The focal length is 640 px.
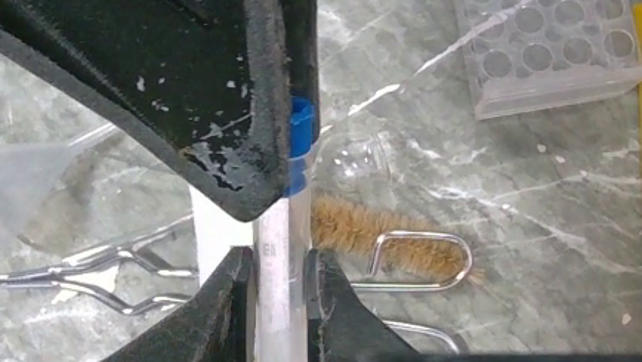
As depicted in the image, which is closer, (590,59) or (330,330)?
(330,330)

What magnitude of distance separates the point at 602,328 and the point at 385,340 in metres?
0.264

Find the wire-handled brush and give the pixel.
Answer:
[349, 225]

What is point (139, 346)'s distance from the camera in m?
0.090

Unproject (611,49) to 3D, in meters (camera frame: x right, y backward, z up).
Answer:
(0.149, -0.330, 0.067)

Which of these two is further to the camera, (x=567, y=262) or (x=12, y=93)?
(x=12, y=93)

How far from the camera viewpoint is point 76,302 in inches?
13.31

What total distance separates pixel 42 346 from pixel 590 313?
283 millimetres

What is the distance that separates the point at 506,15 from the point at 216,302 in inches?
10.99

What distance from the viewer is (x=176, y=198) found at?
1.120ft

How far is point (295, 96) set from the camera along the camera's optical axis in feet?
0.403

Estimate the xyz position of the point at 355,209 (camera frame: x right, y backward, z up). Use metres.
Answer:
(0.018, -0.330, -0.014)

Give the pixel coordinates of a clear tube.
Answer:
(280,337)

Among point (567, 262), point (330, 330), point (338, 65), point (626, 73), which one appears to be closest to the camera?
point (330, 330)

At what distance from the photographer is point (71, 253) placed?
34.2 centimetres

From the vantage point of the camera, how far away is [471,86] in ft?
1.099

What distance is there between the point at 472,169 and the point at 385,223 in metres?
0.053

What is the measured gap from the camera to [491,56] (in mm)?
336

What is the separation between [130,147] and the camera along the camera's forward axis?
1.139ft
